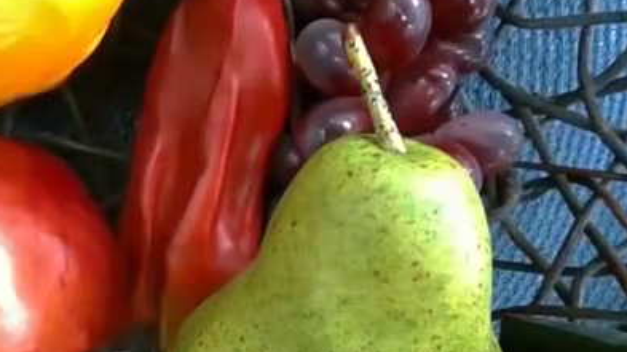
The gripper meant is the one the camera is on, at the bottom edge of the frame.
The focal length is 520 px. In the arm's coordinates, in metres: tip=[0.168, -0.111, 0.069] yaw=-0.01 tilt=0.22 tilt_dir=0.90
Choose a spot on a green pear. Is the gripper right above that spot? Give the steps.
Green pear: pixel (343, 348)
Spot straight below the gripper: (331, 338)
Error right in the picture ≈ -0.003 m
Error up in the picture ≈ 0.008 m
Picture right, in the arm's axes = (cos(yaw), sin(yaw)) = (cos(-0.01), sin(-0.01)) = (1.000, -0.010)
Picture up, in the arm's axes = (-sin(yaw), cos(yaw)) = (0.010, 1.000)
Move = error right × picture right + error up × picture up = -0.003 × (1.000, -0.010) + 0.008 × (0.010, 1.000) = (-0.003, 0.008) m
Goal = tip + move = (0.168, -0.111) + (-0.003, 0.008) = (0.165, -0.103) m
Distance to move = √((-0.003)² + 0.008²) = 0.009 m
Lined up (within 0.02 m)? 0.009 < 0.02, so yes
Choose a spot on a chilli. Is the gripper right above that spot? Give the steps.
Chilli: pixel (208, 140)
Spot straight below the gripper: (331, 338)
Error right in the picture ≈ -0.024 m
Error up in the picture ≈ 0.042 m
Picture right, in the arm's axes = (cos(yaw), sin(yaw)) = (cos(-0.01), sin(-0.01)) = (1.000, -0.010)
Picture up, in the arm's axes = (-sin(yaw), cos(yaw)) = (0.010, 1.000)
Move = error right × picture right + error up × picture up = -0.024 × (1.000, -0.010) + 0.042 × (0.010, 1.000) = (-0.024, 0.042) m
Goal = tip + move = (0.168, -0.111) + (-0.024, 0.042) = (0.144, -0.069) m
Distance to move = √((-0.024)² + 0.042²) = 0.048 m
Lined up (within 0.02 m)? 0.048 ≥ 0.02, so no
